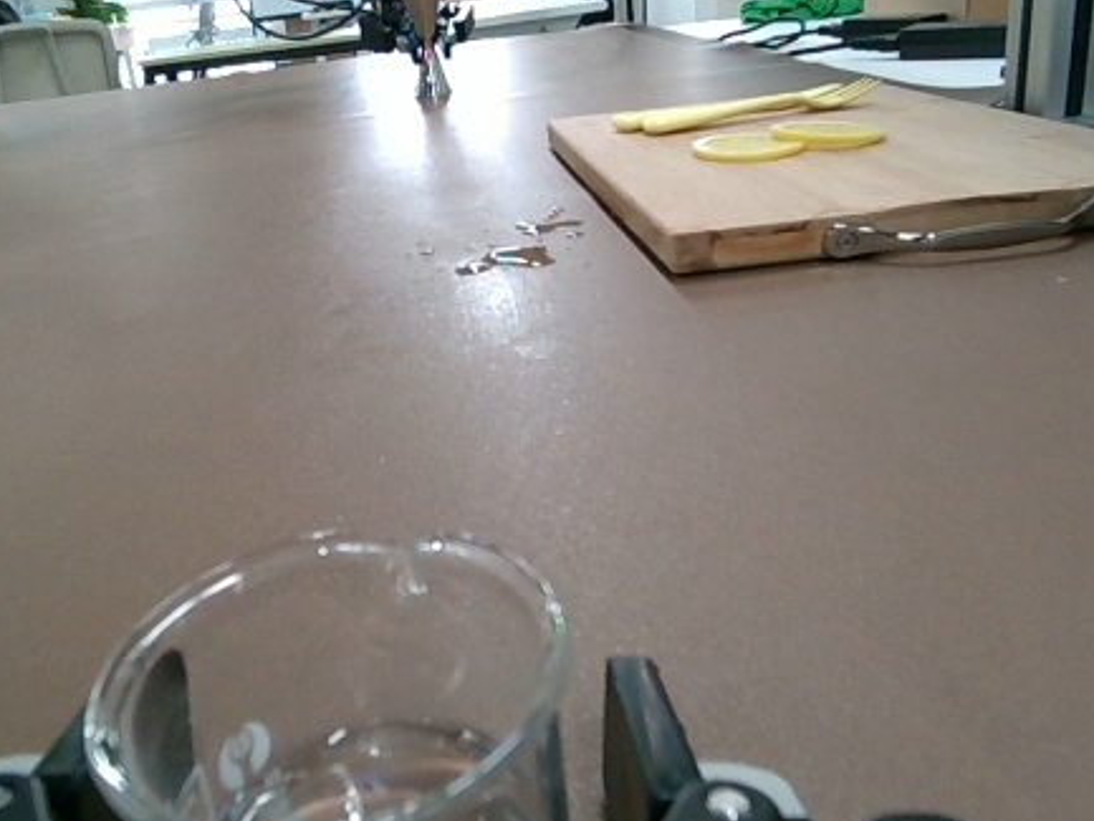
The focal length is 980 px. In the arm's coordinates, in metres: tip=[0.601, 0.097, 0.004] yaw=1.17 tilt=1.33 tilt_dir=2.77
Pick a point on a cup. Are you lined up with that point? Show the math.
Cup: pixel (322, 738)
Spot straight below the gripper: (410, 771)
Offset right in the picture ≈ -0.017 m
Offset up in the picture ≈ 0.008 m
Picture right, in the arm's axes = (cos(yaw), sin(yaw)) = (cos(1.17), sin(1.17)) = (0.390, 0.921)
Picture up, in the arm's axes = (-sin(yaw), cos(yaw)) = (-0.921, 0.390)
Move = offset right × picture right + offset up × picture up = -0.017 × (0.390, 0.921) + 0.008 × (-0.921, 0.390) = (-0.014, -0.013) m
Goal = tip + move = (0.601, 0.097) + (-0.014, -0.013) = (0.587, 0.084) m
Distance to move = √((-0.014)² + (-0.013)²) = 0.019 m
Lined up (within 0.02 m)? 0.019 < 0.02, so yes
